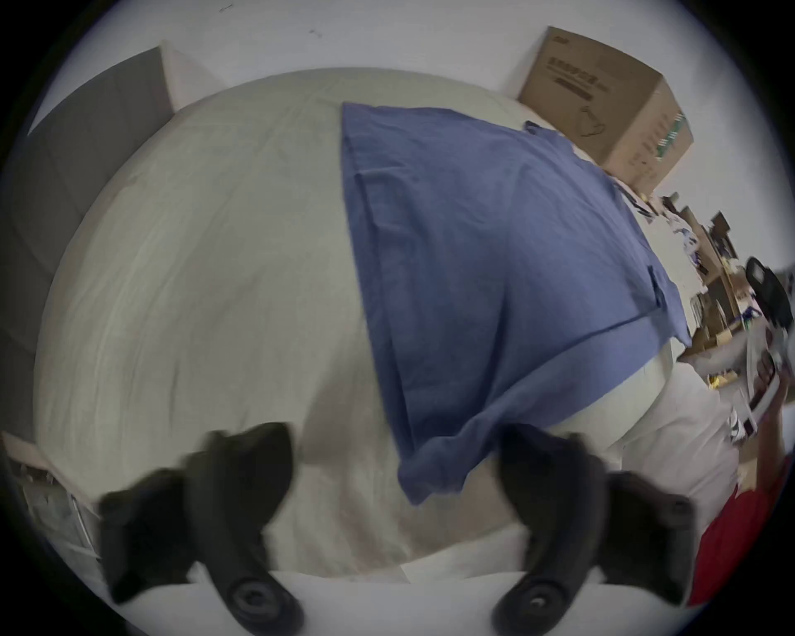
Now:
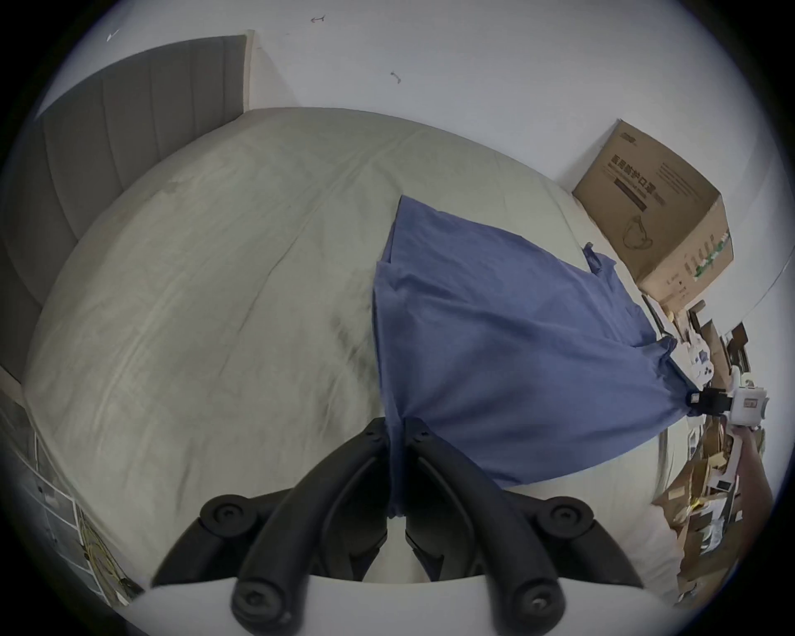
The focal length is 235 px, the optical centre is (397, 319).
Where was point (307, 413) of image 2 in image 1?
[301, 267]
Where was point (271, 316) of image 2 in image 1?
[250, 209]
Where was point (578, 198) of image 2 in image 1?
[525, 103]
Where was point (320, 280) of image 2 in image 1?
[290, 174]
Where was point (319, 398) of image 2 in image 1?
[310, 251]
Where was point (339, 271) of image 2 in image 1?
[306, 164]
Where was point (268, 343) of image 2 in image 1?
[252, 228]
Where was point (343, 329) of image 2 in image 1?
[321, 197]
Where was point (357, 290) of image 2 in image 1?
[326, 171]
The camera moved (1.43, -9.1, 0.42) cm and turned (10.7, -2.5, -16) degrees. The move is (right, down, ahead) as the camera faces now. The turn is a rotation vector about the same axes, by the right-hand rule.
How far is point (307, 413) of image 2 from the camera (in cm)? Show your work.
Same point in image 1: (301, 267)
Lens distortion: too large to triangulate
Depth by eye ≈ 15.4 cm
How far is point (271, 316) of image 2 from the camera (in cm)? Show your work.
Same point in image 1: (250, 209)
Lens distortion: too large to triangulate
Depth by eye ≈ 18.3 cm
